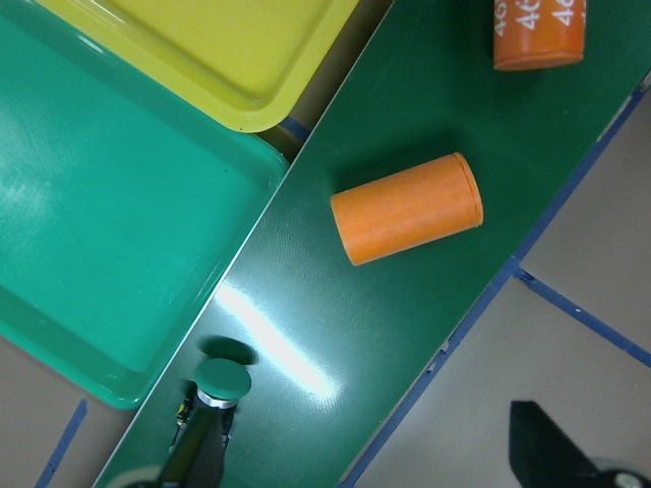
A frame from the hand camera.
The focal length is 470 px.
[request] Work out how long the plain orange cylinder at (412, 207) is. I need it in centimeters.
[reply] Around 7.9 cm
[request] What's the depth to the plain orange cylinder at (412, 207)? I need it in centimeters.
[reply] Around 26.0 cm
[request] Does the green button at (222, 378) measure less than 2 cm from side to side? Return a boolean.
[reply] False
[request] Do you know how wide the plain orange cylinder at (412, 207) is? I need it in centimeters.
[reply] Around 4.3 cm
